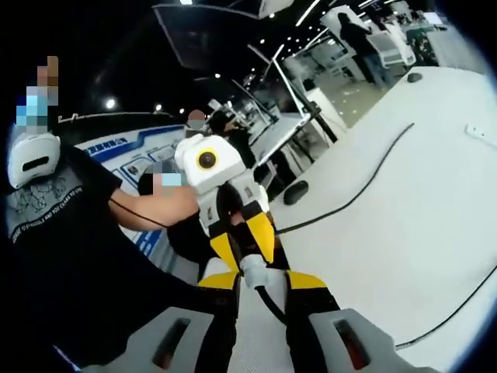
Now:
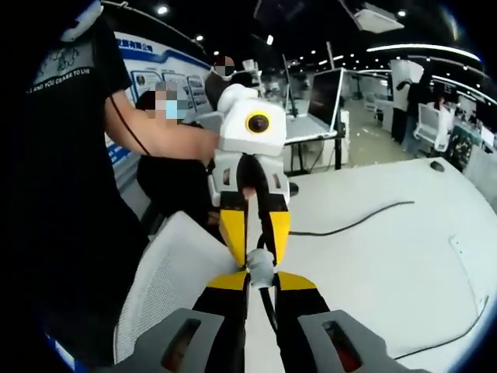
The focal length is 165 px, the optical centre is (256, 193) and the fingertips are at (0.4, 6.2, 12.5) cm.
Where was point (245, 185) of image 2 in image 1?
[227, 211]
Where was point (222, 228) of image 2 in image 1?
[217, 254]
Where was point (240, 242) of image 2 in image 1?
[229, 258]
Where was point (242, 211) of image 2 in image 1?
[225, 233]
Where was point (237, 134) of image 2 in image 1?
[197, 179]
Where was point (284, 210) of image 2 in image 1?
[259, 213]
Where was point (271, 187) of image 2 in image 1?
[245, 200]
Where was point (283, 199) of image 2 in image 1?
[257, 204]
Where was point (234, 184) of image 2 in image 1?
[216, 215]
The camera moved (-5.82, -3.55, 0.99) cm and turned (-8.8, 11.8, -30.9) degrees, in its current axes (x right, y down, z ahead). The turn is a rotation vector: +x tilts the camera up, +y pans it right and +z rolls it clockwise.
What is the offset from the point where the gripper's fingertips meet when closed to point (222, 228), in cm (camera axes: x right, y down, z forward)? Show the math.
Same point in image 1: (217, 254)
Lens distortion: small
Corrected for the turn = (217, 254) rotated by (8.8, -11.8, 30.9) degrees = (161, 193)
Disparity in x = 161 − 222 = -61 px
Pixels from centre = 161 − 256 = -95 px
Depth = (focal length × move right − pixels from centre × move ahead) ÷ disparity = (165 × (-5.82) − (-95) × 0.99) ÷ (-61) = (-960.3 − (-94.05)) ÷ (-61) = -866.25 ÷ (-61) = 14.2 cm
Right of the camera = (x − centre x) × depth ÷ focal length = (222 − 256) × 14.2 ÷ 165 = -2.9 cm
Down from the camera = (y − centre y) × depth ÷ focal length = (228 − 193) × 14.2 ÷ 165 = 3.0 cm
From the fingertips = (right, down, depth) − fingertips = (-2.9, 3.0, 14.2) − (0.4, 6.2, 12.5) = (-3.3, -3.2, 1.7) cm
Between the fingers? no
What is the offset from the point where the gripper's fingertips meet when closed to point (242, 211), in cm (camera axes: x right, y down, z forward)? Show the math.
Same point in image 1: (225, 233)
Lens distortion: small
Corrected for the turn = (225, 233) rotated by (8.8, -11.8, 30.9) degrees = (180, 178)
Disparity in x = 180 − 242 = -62 px
Pixels from centre = 180 − 256 = -76 px
Depth = (focal length × move right − pixels from centre × move ahead) ÷ disparity = (165 × (-5.82) − (-76) × 0.99) ÷ (-62) = (-960.3 − (-75.24)) ÷ (-62) = -885.06 ÷ (-62) = 14.3 cm
Right of the camera = (x − centre x) × depth ÷ focal length = (242 − 256) × 14.3 ÷ 165 = -1.2 cm
Down from the camera = (y − centre y) × depth ÷ focal length = (211 − 193) × 14.3 ÷ 165 = 1.6 cm
From the fingertips = (right, down, depth) − fingertips = (-1.2, 1.6, 14.3) − (0.4, 6.2, 12.5) = (-1.6, -4.6, 1.8) cm
Between the fingers? no
